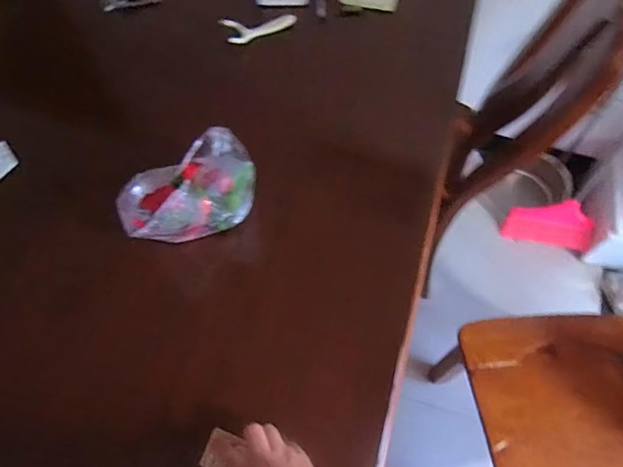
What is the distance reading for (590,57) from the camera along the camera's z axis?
2.126 feet

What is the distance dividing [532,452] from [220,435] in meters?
0.610

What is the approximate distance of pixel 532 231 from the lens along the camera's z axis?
142.3 centimetres

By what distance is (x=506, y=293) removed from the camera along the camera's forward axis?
1454 millimetres

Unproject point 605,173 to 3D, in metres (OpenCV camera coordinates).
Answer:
(0.828, -0.166, 1.263)

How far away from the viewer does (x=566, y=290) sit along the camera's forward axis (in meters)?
1.395

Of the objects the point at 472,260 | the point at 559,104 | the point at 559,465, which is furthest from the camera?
the point at 472,260

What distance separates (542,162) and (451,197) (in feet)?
2.220

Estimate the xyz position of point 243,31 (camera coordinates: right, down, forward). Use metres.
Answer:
(-0.127, -0.373, 0.848)

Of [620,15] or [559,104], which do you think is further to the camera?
[559,104]

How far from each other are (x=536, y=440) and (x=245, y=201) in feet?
2.262

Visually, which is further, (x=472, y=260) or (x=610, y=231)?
(x=472, y=260)

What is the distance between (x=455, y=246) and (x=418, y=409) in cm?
54.2

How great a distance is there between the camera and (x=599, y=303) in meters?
1.345

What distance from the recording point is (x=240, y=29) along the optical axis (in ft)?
2.770

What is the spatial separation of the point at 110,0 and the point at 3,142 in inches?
14.60

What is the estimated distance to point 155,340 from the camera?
0.691 m

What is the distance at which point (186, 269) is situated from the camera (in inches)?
27.51

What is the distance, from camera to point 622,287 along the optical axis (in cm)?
136.0

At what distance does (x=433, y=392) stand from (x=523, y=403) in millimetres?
416

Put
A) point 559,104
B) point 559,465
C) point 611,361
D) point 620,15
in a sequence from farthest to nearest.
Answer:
point 611,361 > point 559,465 > point 559,104 > point 620,15

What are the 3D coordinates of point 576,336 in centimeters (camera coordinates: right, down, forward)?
(53.6, 21.0, 89.3)

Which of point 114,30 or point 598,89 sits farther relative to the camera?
point 114,30
